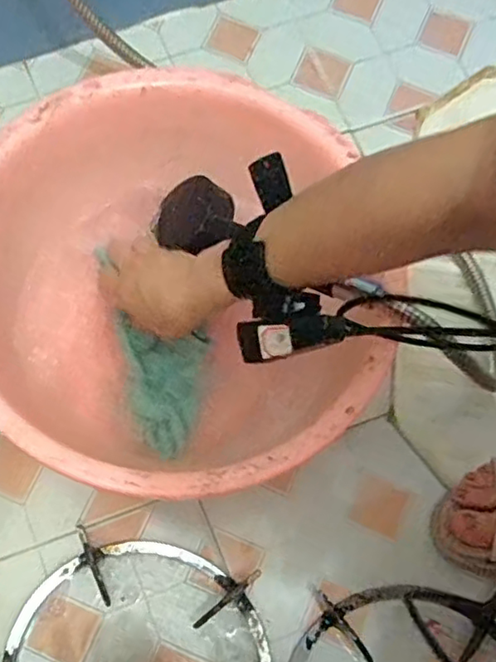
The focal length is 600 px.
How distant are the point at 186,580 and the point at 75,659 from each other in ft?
0.37

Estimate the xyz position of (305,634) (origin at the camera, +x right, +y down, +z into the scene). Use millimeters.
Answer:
(49, 262, 479)

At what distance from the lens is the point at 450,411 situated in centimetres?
60.3

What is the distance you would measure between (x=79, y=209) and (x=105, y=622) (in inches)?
14.79

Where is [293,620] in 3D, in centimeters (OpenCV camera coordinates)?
(3.8, 25.2, 48.3)

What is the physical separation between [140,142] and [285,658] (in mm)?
473

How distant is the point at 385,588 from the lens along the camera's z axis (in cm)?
50.4

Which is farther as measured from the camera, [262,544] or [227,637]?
[262,544]

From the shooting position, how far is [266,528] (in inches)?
20.54

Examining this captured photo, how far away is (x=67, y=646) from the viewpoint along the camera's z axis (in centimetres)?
44.8

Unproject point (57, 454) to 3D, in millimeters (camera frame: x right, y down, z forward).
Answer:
(-135, 89, 399)

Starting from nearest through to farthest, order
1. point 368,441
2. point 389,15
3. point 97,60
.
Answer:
1. point 368,441
2. point 97,60
3. point 389,15

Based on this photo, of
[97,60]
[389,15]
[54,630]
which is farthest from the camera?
[389,15]

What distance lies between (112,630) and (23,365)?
24.2cm

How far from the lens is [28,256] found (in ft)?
1.80

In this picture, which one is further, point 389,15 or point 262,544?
point 389,15

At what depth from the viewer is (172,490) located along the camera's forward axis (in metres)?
0.40

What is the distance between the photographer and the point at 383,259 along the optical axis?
35.6 centimetres

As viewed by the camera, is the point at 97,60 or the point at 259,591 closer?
the point at 259,591

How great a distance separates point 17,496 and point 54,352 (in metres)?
0.14

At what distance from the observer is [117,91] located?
1.783ft

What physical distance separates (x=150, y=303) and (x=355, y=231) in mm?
197

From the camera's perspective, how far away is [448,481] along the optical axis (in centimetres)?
57.0
